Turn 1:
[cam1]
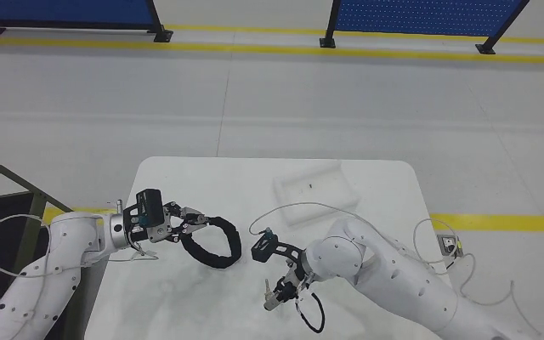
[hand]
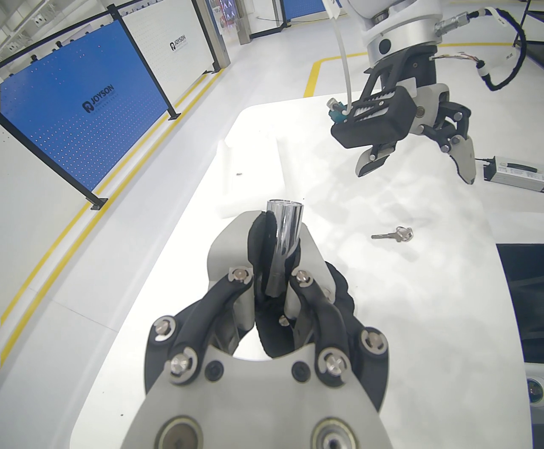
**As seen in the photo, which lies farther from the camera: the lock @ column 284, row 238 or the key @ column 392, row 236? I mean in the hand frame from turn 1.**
The key is farther.

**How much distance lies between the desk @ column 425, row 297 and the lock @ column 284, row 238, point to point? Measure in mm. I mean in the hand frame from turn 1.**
Estimated: 293 millimetres.

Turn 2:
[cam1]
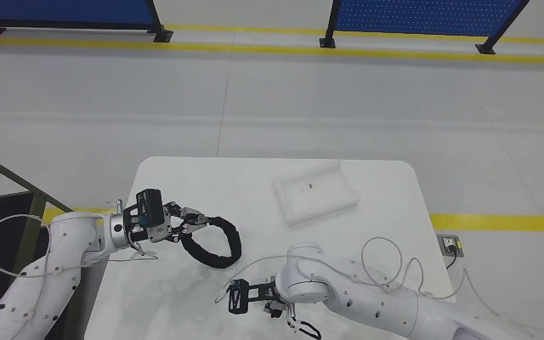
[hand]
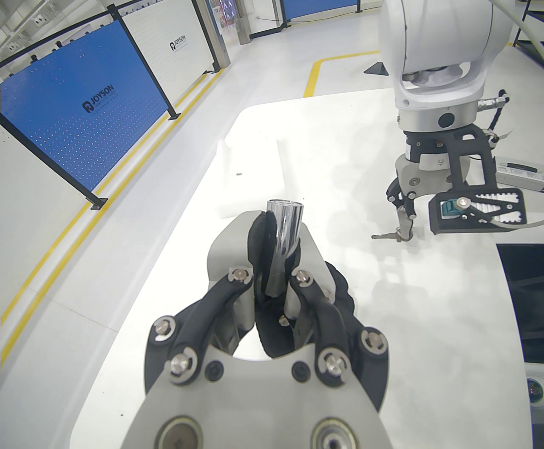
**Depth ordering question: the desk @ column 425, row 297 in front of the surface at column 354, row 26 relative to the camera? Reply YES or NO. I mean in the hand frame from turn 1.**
YES

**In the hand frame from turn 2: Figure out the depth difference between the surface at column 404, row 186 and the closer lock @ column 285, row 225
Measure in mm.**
Depth difference is 150 millimetres.

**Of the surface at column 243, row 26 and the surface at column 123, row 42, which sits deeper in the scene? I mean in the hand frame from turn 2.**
the surface at column 243, row 26

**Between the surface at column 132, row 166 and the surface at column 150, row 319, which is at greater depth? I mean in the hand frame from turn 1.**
Looks like the surface at column 132, row 166.

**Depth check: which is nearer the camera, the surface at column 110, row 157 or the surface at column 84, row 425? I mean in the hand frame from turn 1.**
Looks like the surface at column 84, row 425.

